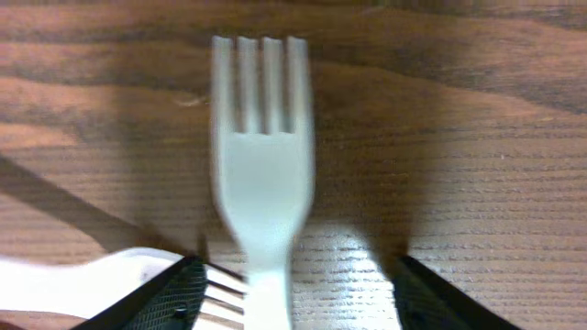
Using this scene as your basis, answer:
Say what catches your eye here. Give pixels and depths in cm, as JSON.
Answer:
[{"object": "white fork", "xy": [264, 174], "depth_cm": 8.6}]

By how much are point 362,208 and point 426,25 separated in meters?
0.052

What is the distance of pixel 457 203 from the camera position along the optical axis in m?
0.089

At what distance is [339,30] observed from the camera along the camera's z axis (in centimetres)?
7.5

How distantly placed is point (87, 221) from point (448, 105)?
0.374 ft

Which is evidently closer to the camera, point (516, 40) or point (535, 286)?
point (516, 40)

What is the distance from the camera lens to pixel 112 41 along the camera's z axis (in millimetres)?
77

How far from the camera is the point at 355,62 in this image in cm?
7.7

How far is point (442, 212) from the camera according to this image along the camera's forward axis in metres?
0.090

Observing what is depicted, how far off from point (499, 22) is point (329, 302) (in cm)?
9.5

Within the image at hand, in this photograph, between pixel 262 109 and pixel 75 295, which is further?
pixel 75 295

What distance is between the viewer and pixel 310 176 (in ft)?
0.286

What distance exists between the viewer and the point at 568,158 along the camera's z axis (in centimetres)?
8.3

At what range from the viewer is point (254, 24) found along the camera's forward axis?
0.246 ft

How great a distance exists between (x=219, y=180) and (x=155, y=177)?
0.020m

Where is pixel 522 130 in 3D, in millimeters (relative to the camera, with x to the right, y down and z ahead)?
(62, -10, 81)

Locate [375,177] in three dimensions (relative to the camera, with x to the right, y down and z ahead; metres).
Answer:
(0.023, 0.003, 0.087)
